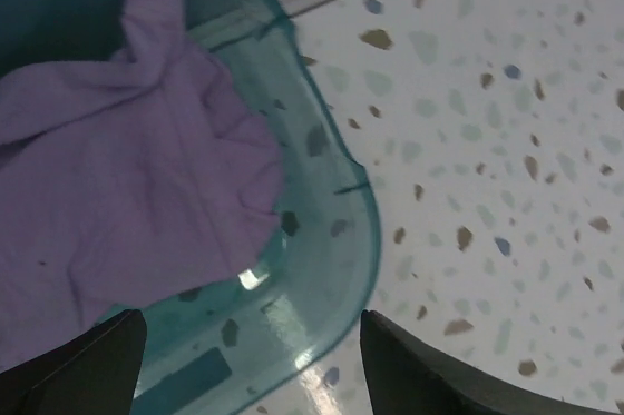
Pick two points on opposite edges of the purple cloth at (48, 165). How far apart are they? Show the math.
Real size ≈ 14.9 cm
Opposite edges: (10, 74), (108, 307)
Size in the image = √((108 − 10)² + (307 − 74)²) = 253 px
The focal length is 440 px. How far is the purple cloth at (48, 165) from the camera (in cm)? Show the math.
Distance from the camera = focal length × real size / size in the image = 440 × 14.9 / 253 = 25.9 cm
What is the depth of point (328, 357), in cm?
33.2
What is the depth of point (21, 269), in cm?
25.2
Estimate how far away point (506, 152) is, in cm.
36.1
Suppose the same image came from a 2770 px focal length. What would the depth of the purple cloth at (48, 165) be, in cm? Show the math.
Distance from the camera = focal length × real size / size in the image = 2770 × 14.9 / 253 = 163.1 cm
